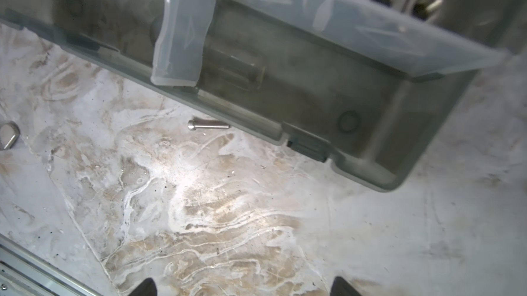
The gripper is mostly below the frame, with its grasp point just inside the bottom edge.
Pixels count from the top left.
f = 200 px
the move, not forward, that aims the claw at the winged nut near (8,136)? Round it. 26 cm to the left, 3 cm up
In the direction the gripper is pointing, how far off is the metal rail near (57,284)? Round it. 13 cm
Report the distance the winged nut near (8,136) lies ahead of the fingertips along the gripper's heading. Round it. 15 cm
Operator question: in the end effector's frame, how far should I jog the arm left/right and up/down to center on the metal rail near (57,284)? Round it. 26 cm to the left, 17 cm down
